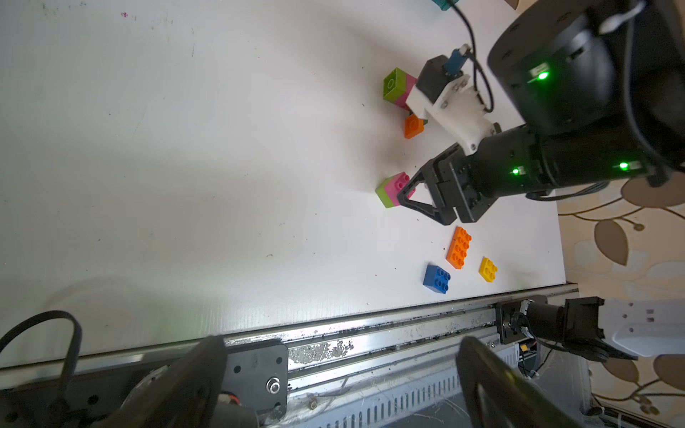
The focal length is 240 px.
Is it at most 70 cm in a straight line from the gripper's fingertips to the small orange brick at pixel x=457, y=248? Write 1 for yes and 0 for no.

1

Is the blue brick at pixel x=436, y=278 to the right of the robot's fingers? Write 1 for yes and 0 for no.

1

Moving 50 cm along the pointing direction, do the gripper's fingertips overshoot the blue brick at pixel x=436, y=278? Write 1 for yes and 0 for no.

1

